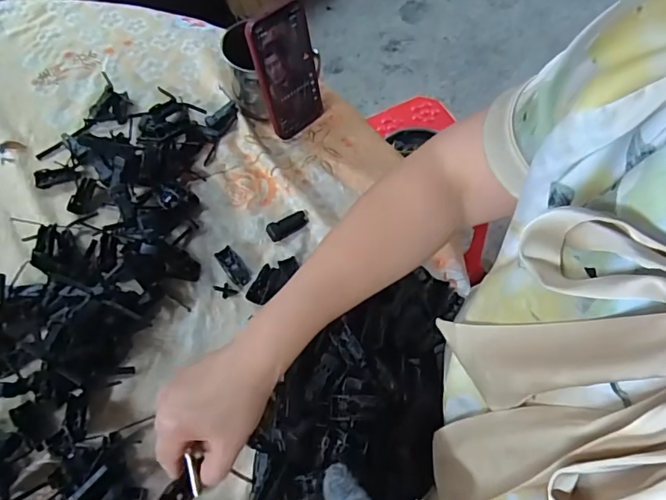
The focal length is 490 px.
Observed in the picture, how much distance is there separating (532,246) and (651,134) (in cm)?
7.3

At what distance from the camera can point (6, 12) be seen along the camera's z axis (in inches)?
30.23

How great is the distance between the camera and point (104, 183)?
606 mm

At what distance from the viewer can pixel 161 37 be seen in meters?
0.747

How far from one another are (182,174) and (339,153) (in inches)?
7.95

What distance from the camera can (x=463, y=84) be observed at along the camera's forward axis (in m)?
1.796

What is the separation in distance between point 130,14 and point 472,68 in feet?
4.631

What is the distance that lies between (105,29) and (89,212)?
0.332 metres

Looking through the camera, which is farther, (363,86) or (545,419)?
(363,86)

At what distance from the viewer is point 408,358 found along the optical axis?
469 millimetres

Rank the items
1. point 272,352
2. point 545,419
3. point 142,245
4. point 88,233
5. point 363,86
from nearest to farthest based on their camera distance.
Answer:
point 545,419
point 272,352
point 142,245
point 88,233
point 363,86

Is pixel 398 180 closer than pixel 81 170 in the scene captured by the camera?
Yes

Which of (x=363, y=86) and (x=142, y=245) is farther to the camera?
(x=363, y=86)

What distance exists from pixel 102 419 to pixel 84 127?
37.8 cm

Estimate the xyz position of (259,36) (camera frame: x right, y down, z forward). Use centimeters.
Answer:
(-8.0, -23.4, 53.3)

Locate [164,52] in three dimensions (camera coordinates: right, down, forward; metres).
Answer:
(-0.252, -0.295, 0.734)

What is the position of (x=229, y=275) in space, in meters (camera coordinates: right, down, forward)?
(-0.116, 0.029, 0.554)

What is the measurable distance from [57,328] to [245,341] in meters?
0.250

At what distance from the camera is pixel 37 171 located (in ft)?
2.026

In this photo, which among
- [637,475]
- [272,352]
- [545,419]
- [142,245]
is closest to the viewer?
[637,475]

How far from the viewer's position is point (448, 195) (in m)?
0.351

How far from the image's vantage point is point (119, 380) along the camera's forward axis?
0.500m

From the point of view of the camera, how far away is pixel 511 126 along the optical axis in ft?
0.990
